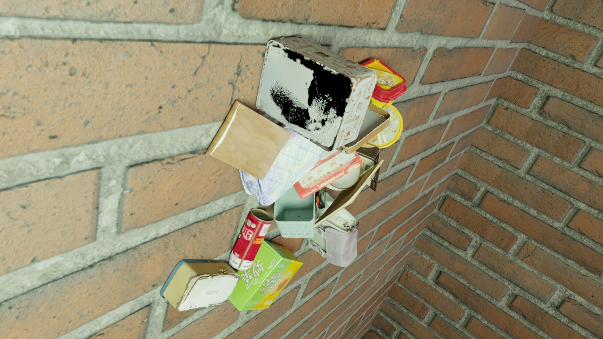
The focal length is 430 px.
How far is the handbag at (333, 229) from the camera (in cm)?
122.9
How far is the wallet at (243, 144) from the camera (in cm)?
73.0
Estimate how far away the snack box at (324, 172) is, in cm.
92.9
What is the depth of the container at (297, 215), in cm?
99.9
